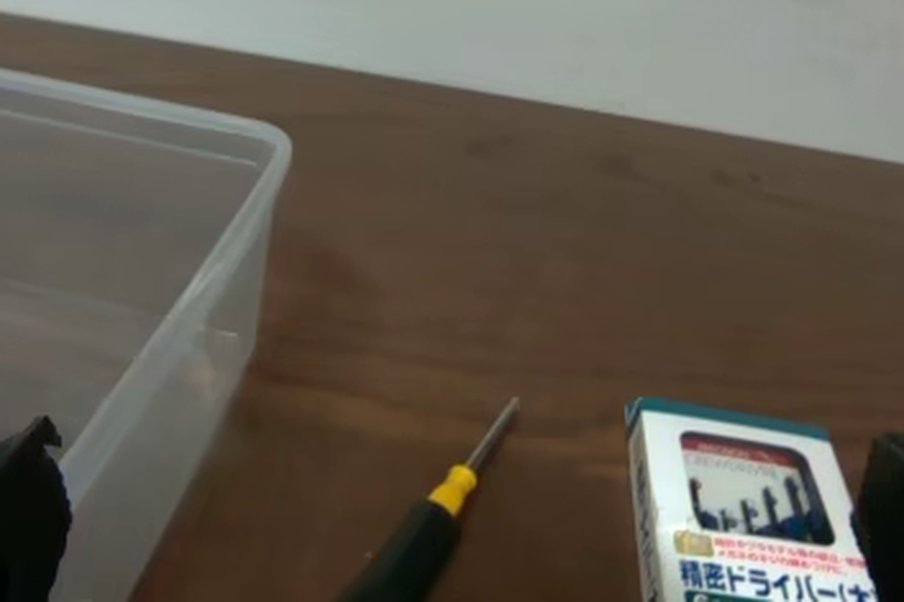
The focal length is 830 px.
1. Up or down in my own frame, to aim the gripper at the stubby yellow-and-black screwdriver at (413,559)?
down
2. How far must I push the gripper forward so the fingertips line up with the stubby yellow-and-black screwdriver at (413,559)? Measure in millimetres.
125 millimetres
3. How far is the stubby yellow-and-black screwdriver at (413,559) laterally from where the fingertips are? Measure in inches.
left: 0.5 inches
